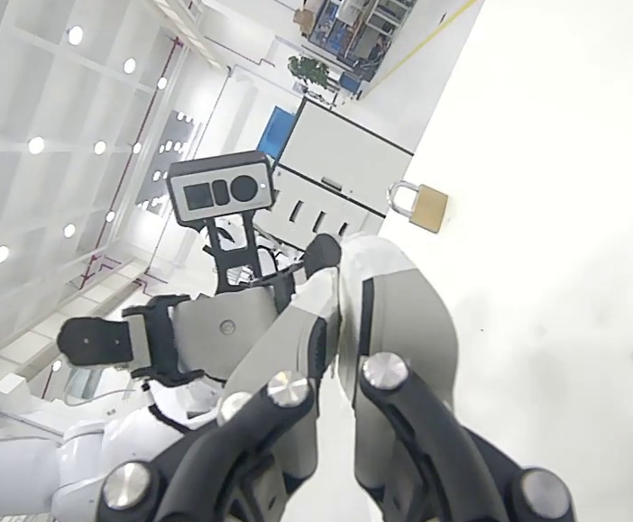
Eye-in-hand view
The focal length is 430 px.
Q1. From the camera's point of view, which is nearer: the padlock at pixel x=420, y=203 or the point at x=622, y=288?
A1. The point at x=622, y=288

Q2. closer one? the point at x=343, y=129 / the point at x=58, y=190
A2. The point at x=343, y=129

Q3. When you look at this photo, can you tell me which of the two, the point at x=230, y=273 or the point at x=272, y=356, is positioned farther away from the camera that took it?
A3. The point at x=230, y=273

